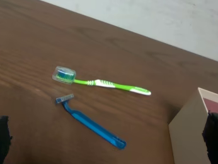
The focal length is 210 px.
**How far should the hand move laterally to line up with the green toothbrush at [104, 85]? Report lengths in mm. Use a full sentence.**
The left/right gap between the gripper fingers and the green toothbrush at [104, 85] measures 3 millimeters to the right.

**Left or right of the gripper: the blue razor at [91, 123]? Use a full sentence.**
The side of the gripper that the blue razor at [91, 123] is on is the left.

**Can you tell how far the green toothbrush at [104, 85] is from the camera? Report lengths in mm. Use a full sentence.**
The green toothbrush at [104, 85] is at a depth of 374 millimeters.

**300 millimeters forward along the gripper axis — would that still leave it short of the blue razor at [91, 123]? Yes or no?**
No.

